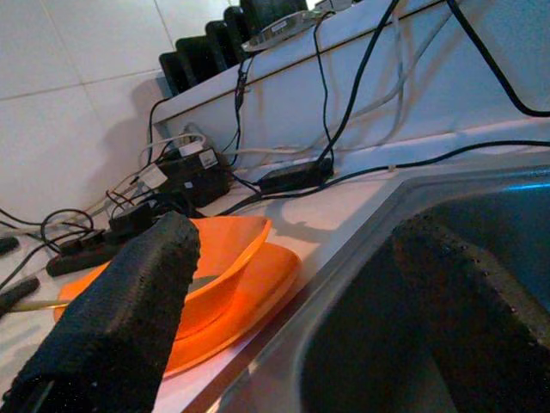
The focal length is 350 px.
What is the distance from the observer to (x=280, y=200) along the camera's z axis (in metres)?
0.58

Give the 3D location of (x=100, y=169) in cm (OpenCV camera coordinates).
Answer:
(-40.8, -7.5, 79.0)

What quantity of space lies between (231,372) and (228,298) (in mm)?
60

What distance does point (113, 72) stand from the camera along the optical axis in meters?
0.82

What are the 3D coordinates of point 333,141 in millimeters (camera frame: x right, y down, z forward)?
(82, -86, 495)

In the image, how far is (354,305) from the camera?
0.30 m

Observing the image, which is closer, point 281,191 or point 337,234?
point 337,234

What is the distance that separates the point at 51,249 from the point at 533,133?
32.55 inches

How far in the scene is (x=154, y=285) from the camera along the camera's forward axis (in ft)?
0.23

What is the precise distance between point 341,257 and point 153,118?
2.303 feet

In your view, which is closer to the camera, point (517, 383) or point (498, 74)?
point (517, 383)

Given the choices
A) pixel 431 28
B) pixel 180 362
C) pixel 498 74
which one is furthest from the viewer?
pixel 431 28

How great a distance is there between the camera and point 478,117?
43.6 centimetres

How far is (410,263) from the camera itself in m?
0.09

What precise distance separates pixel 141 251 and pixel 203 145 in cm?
69.1

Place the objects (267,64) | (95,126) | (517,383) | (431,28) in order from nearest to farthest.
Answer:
(517,383) → (431,28) → (267,64) → (95,126)

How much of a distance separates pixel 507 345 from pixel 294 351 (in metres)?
0.20

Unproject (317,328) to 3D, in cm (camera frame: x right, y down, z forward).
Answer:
(3.1, 9.7, 26.2)

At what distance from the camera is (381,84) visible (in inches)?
18.86

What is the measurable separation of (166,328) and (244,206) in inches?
19.85

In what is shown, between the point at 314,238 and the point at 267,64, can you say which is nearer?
the point at 314,238

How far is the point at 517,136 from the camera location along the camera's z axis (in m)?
0.41

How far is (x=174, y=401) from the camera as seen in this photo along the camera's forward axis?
234 millimetres
